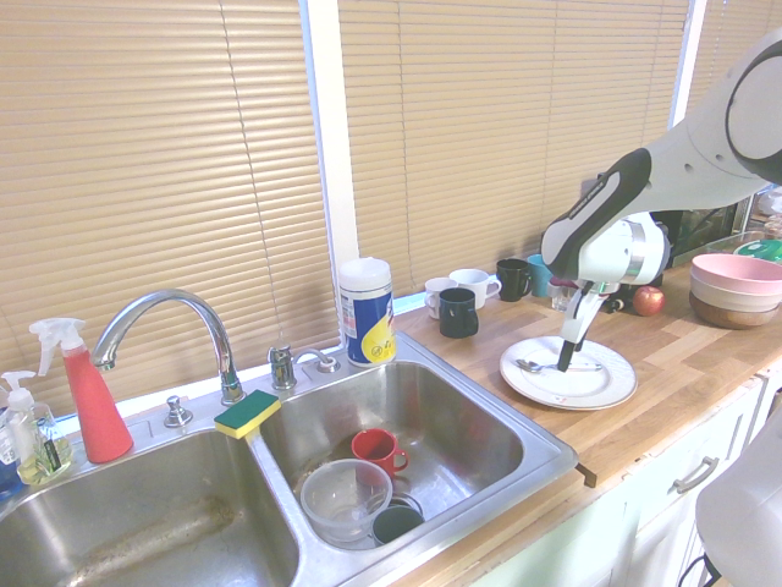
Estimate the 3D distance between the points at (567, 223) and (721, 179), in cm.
21.4
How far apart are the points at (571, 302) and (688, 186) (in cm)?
31.5
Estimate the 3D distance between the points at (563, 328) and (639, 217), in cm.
21.5
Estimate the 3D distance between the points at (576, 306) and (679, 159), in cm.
32.0
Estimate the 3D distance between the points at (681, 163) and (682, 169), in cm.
0.7
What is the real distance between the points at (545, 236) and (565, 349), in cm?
24.9
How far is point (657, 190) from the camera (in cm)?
54.5
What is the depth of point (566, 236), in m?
0.69
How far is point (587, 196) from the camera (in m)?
0.65
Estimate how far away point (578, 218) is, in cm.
66.1
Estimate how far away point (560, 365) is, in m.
0.91
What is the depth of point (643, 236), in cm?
69.7
